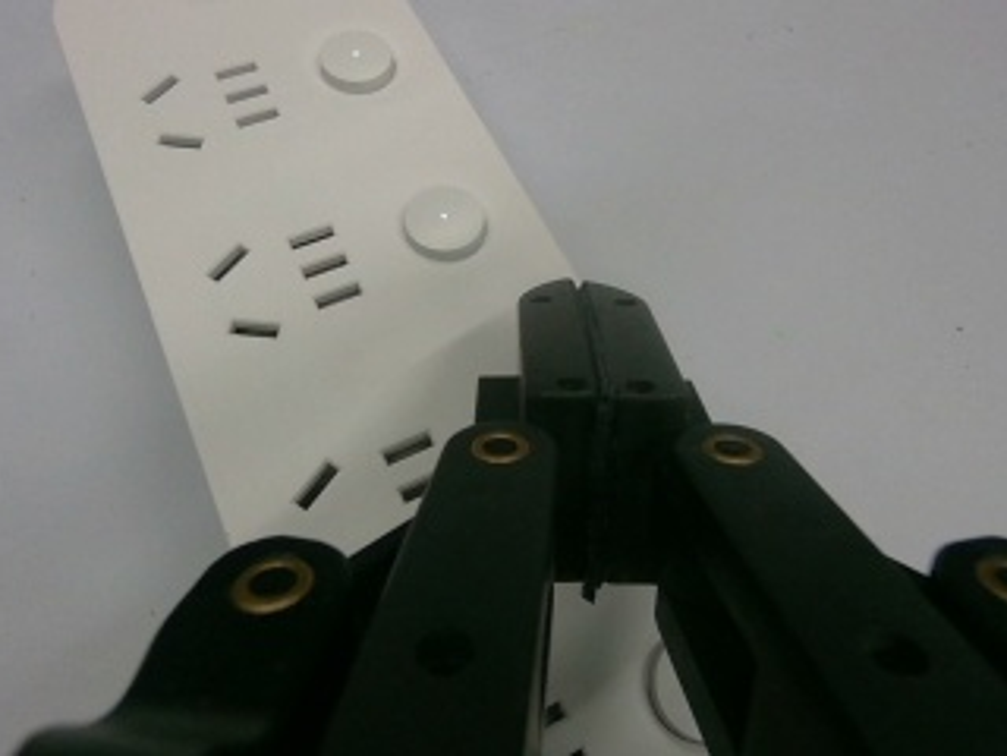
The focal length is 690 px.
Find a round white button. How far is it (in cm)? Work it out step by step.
Pixel: (445, 222)
Edge pixels: (404, 223), (486, 223)
Span in the image = 486 - 404 = 82 px
Real span ~ 1.4 cm
Distance from the camera = focal length * real span / span in the image = 690 * 1.4 / 82 = 11.8 cm
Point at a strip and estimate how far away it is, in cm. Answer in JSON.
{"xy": [287, 253], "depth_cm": 11.6}
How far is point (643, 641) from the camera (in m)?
0.086
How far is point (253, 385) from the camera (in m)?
0.106
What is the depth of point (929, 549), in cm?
13.9
